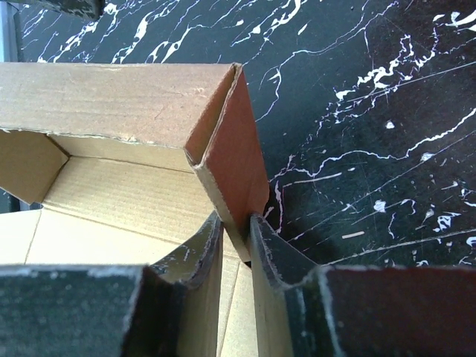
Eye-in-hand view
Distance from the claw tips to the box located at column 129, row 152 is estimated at 100 mm.
